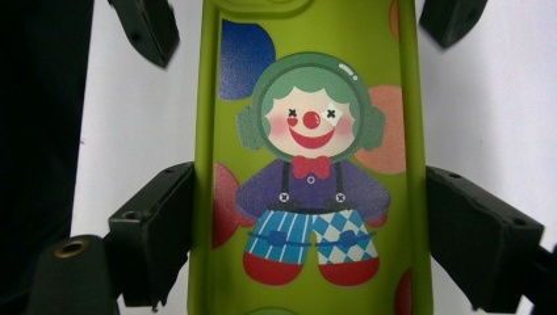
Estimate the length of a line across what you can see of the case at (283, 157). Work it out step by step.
True size ≈ 6.4 cm
Opposite edges: (196, 157), (422, 157)
Size in pixels = 422 - 196 = 226 px
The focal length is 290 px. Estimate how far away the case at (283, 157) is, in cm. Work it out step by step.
Distance = focal length * true size / size in pixels = 290 * 6.4 / 226 = 8.2 cm
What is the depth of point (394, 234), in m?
0.078
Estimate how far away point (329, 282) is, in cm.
7.7
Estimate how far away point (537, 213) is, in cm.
18.1
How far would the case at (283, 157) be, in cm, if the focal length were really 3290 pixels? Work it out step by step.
Distance = focal length * true size / size in pixels = 3290 * 6.4 / 226 = 93.2 cm
